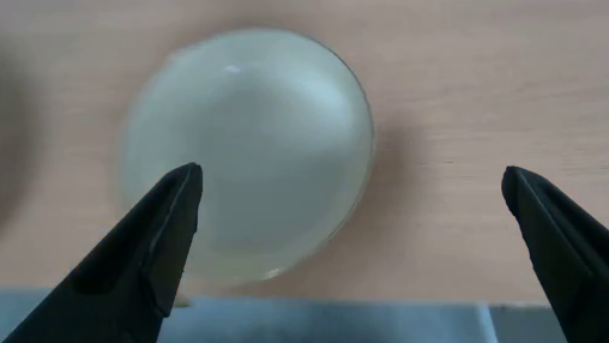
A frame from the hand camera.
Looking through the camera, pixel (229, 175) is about 23.8 centimetres away.
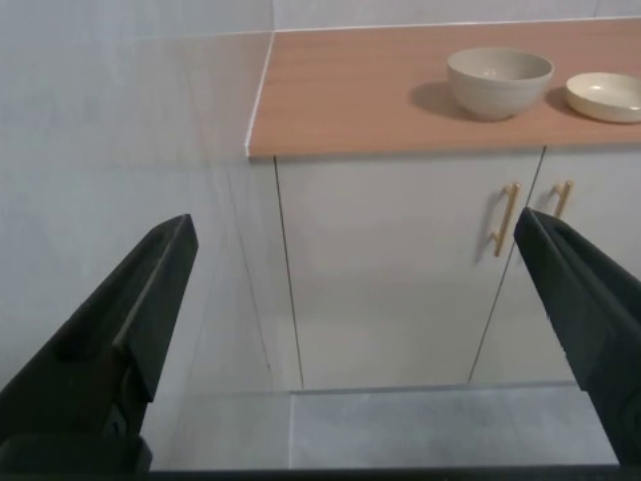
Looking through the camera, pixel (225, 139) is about 45.9 centimetres away.
